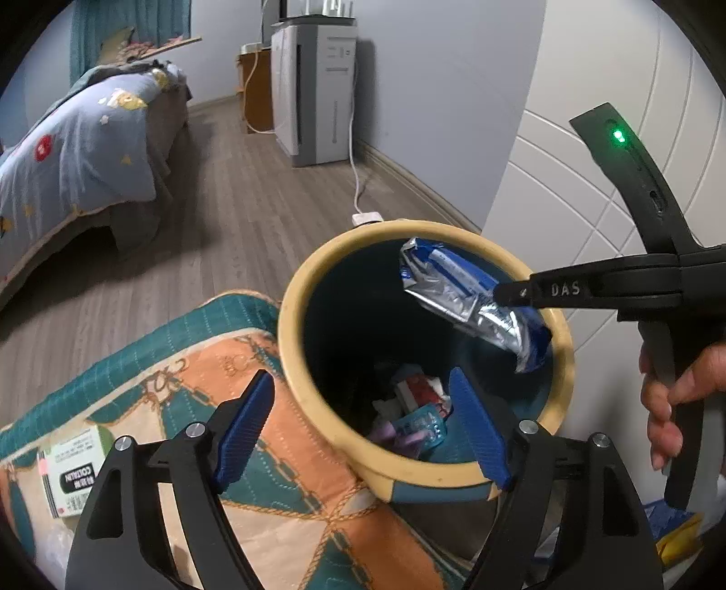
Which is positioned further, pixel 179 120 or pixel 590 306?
pixel 179 120

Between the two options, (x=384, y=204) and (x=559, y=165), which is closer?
(x=559, y=165)

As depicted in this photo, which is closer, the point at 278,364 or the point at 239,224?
the point at 278,364

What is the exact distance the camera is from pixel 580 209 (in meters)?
0.262

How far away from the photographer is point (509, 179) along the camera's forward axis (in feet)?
1.160

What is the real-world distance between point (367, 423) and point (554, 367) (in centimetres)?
27.0

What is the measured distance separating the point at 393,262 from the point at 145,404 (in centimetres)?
28.3

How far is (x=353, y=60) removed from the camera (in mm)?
711

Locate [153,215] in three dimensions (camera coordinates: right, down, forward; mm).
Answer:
(-629, -250, 632)

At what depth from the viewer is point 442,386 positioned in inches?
16.26

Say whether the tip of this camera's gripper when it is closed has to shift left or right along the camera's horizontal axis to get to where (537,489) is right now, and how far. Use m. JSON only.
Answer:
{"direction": "right", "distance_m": 0.041}

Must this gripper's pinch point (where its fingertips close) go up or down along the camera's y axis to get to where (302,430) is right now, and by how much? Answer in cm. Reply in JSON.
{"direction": "down", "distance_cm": 5.5}

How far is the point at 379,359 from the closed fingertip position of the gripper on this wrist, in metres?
0.295

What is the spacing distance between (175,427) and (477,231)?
69.3 cm

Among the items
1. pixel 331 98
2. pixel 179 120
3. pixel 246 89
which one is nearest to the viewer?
pixel 331 98

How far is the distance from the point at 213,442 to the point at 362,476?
0.113 metres

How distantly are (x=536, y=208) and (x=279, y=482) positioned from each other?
0.429 metres

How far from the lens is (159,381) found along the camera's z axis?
174 mm

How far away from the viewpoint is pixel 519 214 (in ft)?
1.184

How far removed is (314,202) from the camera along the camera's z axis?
0.800 meters

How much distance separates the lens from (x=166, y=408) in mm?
165

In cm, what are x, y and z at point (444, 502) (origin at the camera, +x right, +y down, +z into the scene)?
(5.0, 12.4, 13.3)

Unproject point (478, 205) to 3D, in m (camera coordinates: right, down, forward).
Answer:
(0.279, -0.230, 0.615)

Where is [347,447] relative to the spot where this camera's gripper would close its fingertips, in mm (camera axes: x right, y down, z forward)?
(-9, 52, 18)

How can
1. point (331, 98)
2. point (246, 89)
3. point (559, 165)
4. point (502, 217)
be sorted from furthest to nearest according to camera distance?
point (246, 89), point (331, 98), point (502, 217), point (559, 165)

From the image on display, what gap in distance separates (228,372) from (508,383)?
0.278m

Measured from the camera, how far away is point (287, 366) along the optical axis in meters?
0.179
